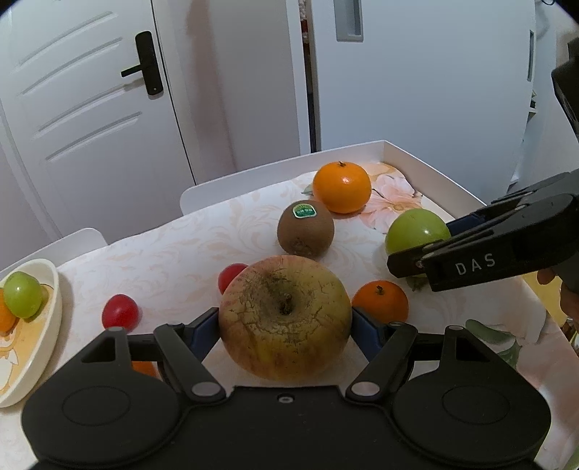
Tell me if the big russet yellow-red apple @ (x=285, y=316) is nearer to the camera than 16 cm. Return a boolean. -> true
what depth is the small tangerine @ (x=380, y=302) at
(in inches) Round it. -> approx. 6 in
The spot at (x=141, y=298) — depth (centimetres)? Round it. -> approx. 22 cm
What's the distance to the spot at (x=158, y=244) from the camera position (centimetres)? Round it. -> approx. 27 cm
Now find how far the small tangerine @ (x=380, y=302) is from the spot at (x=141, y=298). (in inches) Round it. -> approx. 8 in
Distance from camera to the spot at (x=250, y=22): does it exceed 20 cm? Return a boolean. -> true
